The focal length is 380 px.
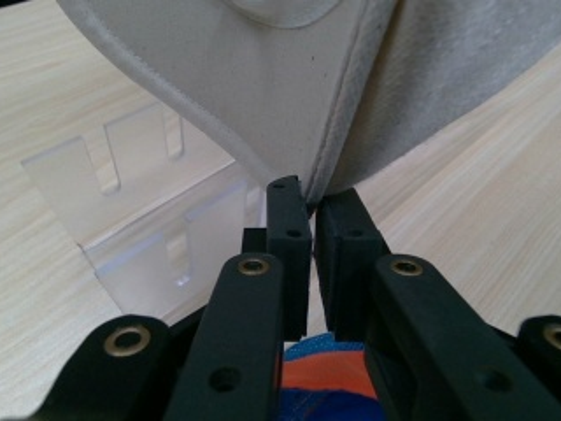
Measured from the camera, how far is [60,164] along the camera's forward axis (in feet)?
0.54

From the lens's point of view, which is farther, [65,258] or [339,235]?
[65,258]

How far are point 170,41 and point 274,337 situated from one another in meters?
0.14

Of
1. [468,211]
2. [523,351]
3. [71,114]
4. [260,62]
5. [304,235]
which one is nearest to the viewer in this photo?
[523,351]

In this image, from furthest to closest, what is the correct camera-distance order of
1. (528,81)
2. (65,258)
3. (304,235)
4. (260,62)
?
(528,81) > (65,258) > (260,62) > (304,235)

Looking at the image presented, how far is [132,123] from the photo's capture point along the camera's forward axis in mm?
175

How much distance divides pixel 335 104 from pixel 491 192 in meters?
0.21

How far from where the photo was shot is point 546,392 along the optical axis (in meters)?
0.05

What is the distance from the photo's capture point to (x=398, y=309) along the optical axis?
65 millimetres

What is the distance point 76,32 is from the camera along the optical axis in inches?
12.97

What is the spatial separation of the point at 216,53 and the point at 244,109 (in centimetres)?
2.2

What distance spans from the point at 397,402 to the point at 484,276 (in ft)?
0.56

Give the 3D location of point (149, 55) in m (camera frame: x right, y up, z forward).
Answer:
(-0.057, 0.067, 0.165)

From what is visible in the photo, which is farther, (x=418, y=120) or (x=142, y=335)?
(x=418, y=120)

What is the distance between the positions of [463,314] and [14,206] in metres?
0.24

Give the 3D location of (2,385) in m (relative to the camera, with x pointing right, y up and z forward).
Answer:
(-0.122, -0.077, 0.166)

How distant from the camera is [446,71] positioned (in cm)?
8.3

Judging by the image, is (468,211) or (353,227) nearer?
(353,227)

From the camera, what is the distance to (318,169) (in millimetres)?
101

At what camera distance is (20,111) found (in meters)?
0.27

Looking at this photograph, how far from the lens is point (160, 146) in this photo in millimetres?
195

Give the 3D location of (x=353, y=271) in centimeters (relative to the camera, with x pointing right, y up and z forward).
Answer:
(1.6, -1.3, 8.4)

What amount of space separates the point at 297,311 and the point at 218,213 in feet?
0.25
